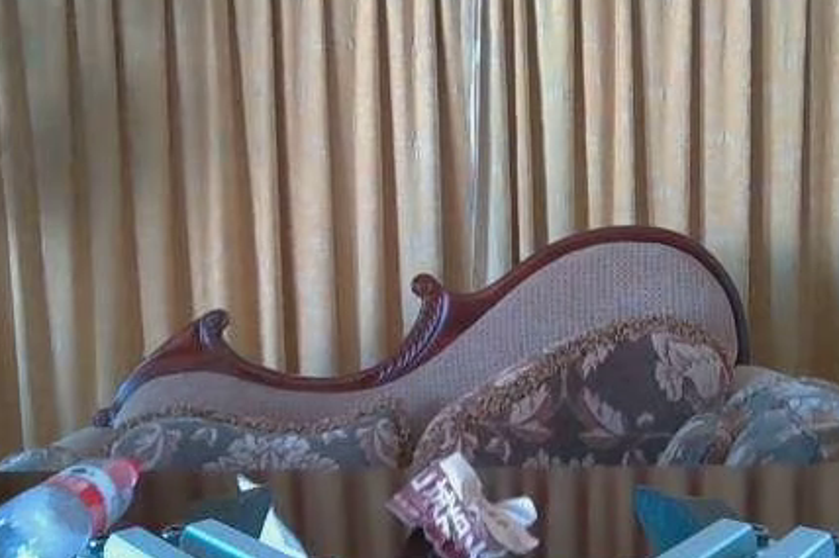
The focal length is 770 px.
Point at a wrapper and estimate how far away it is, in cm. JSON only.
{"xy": [461, 511], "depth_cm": 56.3}
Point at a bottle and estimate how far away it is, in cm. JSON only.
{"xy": [53, 521], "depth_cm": 56.1}
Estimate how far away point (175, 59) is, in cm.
251.4
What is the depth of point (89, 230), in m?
2.591
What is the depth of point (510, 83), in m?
2.458
